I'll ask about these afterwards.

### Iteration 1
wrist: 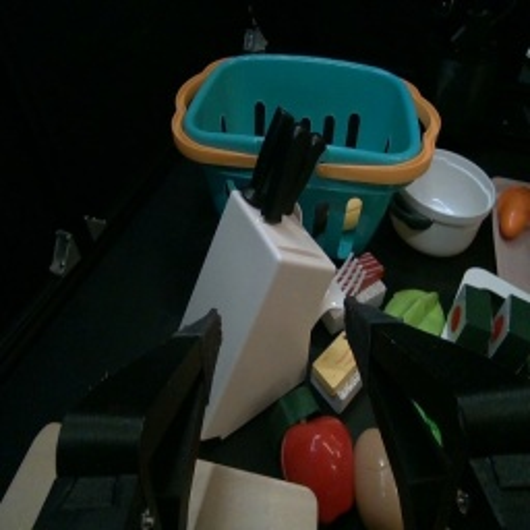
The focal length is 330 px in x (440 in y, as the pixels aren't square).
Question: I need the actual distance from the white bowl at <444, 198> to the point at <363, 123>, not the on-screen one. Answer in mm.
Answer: approximately 123 mm

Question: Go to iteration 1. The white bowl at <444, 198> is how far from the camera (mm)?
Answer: approximately 399 mm


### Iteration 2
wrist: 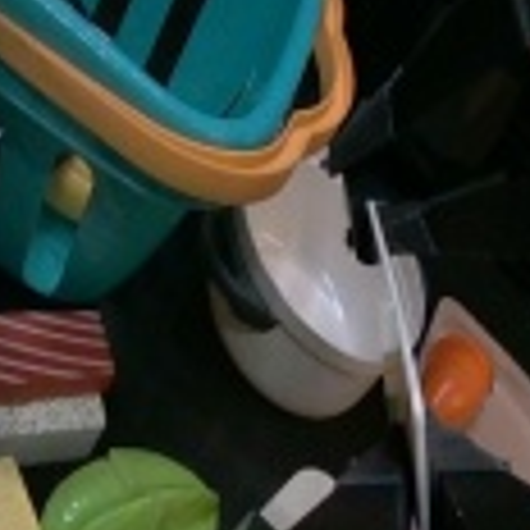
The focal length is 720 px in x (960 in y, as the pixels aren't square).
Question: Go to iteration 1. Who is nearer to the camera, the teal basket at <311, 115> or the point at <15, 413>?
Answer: the point at <15, 413>

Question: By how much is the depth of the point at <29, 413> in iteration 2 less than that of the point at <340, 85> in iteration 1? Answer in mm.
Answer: 119 mm

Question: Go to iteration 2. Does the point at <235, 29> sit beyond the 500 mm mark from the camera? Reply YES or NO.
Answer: NO

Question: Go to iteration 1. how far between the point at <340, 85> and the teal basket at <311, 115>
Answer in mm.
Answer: approximately 43 mm

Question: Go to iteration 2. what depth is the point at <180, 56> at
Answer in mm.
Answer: approximately 357 mm

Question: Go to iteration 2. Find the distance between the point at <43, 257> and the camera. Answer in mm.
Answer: approximately 291 mm

